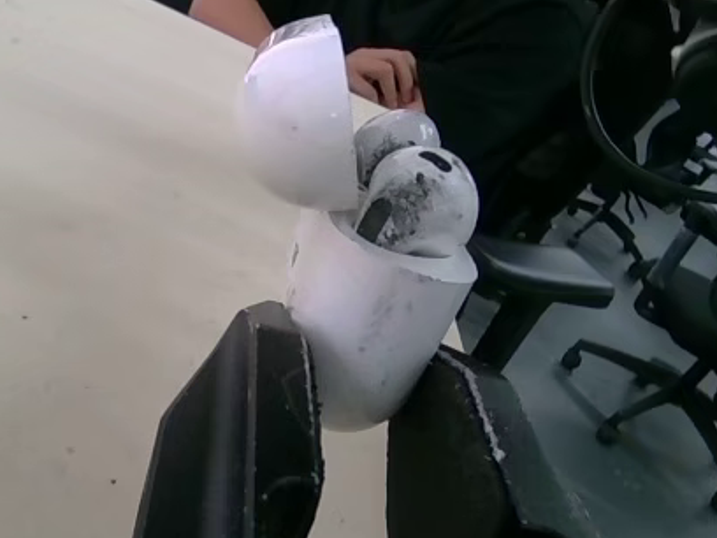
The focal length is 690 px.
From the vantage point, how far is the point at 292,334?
0.080 metres

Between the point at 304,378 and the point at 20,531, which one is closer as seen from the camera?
the point at 304,378

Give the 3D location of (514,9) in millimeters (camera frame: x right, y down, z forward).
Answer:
(191, -323, 914)

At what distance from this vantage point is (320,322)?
82mm

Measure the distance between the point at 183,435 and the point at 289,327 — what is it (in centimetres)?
1.9

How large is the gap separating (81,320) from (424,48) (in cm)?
79.6

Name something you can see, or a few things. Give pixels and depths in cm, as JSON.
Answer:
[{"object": "white earbud case", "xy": [371, 306], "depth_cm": 7.8}, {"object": "seated person", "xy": [461, 7], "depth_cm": 93.4}, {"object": "lid", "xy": [301, 108], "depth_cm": 7.5}]

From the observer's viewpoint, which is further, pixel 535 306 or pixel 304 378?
pixel 535 306

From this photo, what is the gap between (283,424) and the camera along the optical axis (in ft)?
0.221

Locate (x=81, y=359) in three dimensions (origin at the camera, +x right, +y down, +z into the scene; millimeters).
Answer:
(-92, 30, 220)

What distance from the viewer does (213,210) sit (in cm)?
35.0

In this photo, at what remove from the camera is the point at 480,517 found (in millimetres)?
65

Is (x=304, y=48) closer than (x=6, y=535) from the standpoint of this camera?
Yes

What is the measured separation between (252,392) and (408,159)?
32mm

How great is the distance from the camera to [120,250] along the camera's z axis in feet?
0.941

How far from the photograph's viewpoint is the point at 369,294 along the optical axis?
0.255 ft

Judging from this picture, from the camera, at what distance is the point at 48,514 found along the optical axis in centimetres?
16.1
